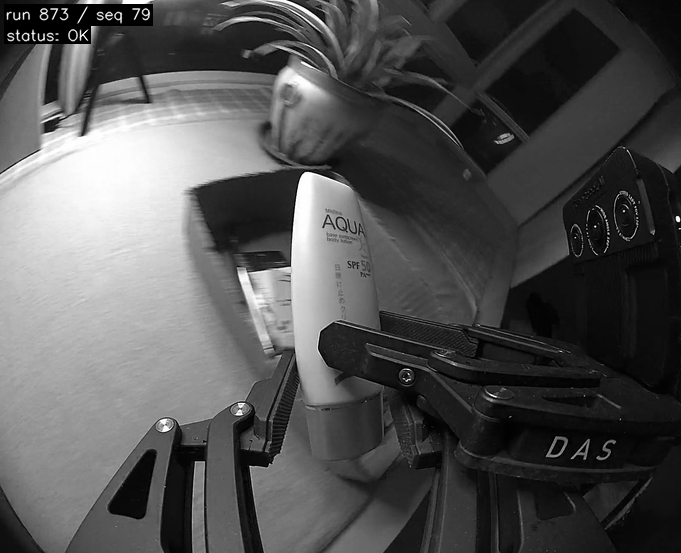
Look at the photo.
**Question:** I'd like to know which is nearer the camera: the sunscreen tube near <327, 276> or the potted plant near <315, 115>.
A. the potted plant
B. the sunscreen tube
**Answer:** B

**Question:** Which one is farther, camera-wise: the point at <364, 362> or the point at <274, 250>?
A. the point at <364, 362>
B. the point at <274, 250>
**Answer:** B

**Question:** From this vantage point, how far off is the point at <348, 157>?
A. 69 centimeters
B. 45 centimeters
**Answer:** B

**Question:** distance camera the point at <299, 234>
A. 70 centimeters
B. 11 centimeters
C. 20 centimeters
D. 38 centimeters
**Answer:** B

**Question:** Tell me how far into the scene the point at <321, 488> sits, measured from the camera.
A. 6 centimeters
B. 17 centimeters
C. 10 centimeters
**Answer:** B

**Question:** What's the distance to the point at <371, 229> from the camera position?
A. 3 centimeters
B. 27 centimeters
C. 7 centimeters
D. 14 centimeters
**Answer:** B

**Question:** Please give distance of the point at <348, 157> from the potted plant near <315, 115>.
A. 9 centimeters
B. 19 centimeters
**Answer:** B

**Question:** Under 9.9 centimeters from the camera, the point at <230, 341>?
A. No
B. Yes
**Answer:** A

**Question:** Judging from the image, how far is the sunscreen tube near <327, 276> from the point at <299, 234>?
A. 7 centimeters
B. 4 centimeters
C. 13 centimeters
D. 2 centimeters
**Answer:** D

